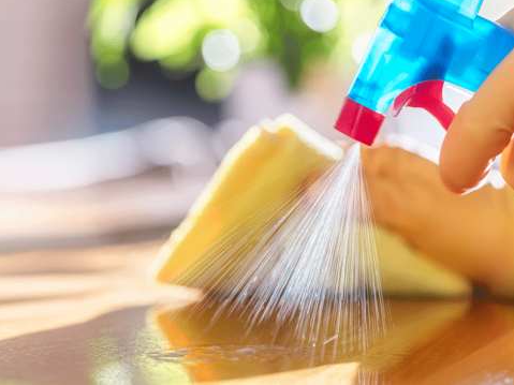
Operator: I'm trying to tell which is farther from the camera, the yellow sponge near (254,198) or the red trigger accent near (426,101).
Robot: yellow sponge
